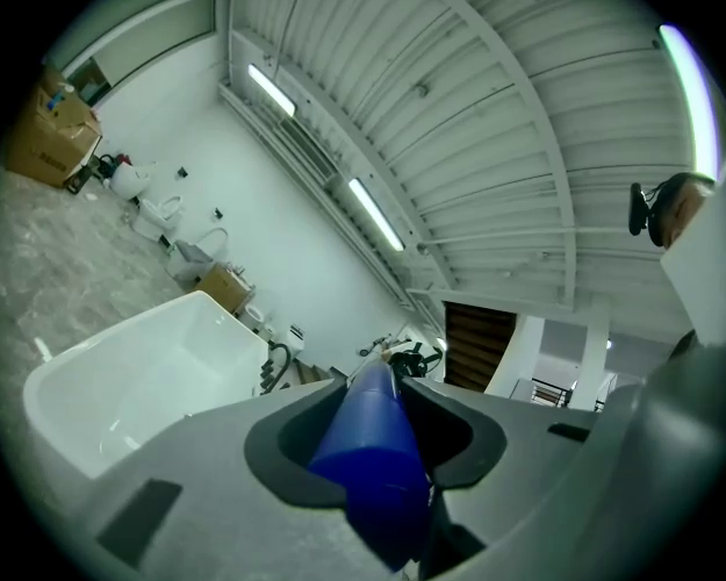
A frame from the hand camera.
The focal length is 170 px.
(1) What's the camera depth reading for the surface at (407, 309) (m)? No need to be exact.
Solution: 4.5 m.
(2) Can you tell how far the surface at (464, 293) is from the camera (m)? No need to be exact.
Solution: It's 2.4 m away.
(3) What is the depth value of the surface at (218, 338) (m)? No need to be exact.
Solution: Around 1.2 m.
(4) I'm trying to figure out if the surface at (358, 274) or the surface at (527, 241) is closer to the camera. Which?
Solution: The surface at (527, 241) is the nearer one.
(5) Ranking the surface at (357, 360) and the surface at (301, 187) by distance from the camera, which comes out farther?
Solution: The surface at (357, 360), it's more distant.
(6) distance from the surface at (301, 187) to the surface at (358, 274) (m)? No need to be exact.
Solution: Close to 2.1 m.
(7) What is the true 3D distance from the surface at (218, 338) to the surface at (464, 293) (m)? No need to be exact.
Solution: It's about 3.0 m.
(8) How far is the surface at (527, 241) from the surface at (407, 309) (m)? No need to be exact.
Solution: The distance is about 3.4 m.
